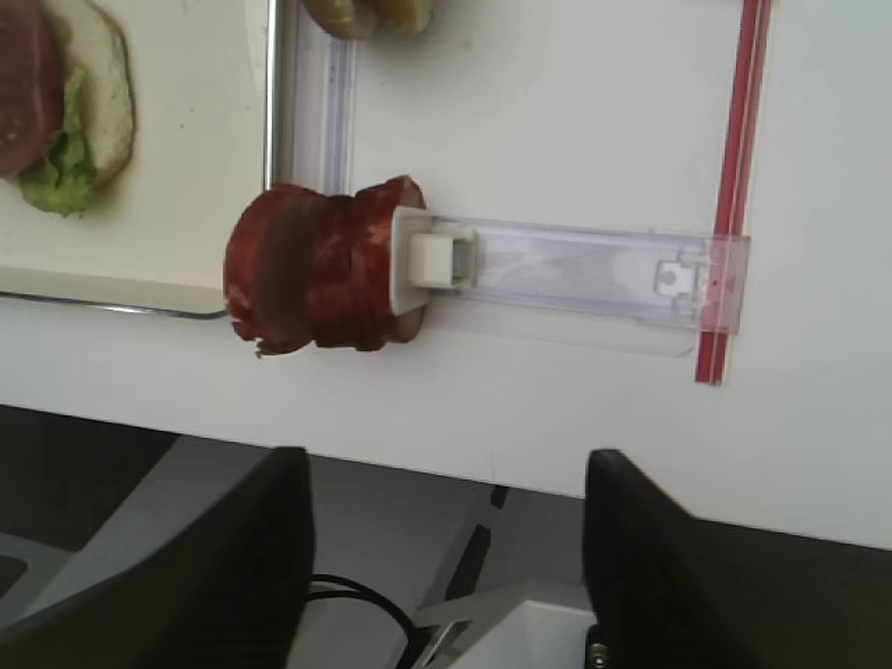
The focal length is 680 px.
Q: On which side, left or right, of the fingers is the red strip?
A: right
Q: Find the depth of the red strip.
A: 268 millimeters
Q: My hand camera: how far up or down to the red strip from my aim?
A: up by 11 millimeters
